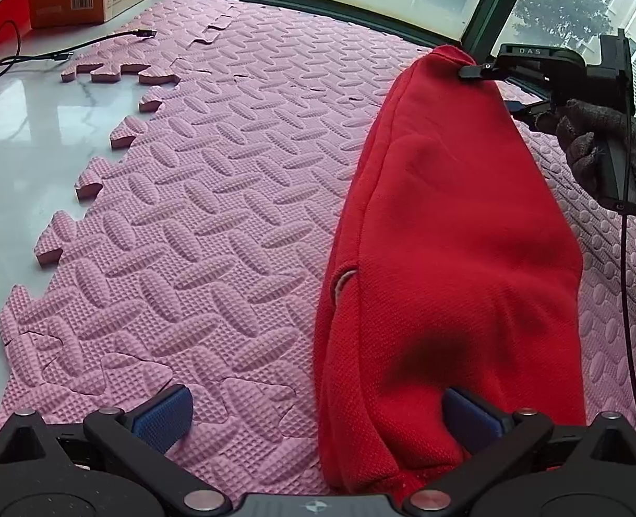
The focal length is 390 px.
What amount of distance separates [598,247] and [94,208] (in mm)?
432

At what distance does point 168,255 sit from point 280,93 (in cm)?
20.9

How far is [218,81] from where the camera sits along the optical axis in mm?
330

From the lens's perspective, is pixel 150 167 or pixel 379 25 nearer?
pixel 150 167

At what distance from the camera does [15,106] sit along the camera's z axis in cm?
27.1

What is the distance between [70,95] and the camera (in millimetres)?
294

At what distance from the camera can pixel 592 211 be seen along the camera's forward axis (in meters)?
0.36

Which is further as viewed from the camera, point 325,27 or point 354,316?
point 325,27

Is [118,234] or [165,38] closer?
[118,234]

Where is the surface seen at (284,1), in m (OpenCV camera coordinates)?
(-0.055, -0.434, 0.547)

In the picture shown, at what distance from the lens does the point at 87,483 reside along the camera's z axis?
0.05 meters

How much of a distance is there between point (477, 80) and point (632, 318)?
28.7 centimetres

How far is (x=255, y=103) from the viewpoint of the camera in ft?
1.02

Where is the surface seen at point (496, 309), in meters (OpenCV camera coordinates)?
(0.086, 0.023, 0.171)

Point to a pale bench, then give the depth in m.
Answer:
[3, 136], 0.243 m

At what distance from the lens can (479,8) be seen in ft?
1.74

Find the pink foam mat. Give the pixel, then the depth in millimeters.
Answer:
(222,219), 219 millimeters

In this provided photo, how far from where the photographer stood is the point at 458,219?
23.6 centimetres

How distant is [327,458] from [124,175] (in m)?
0.21
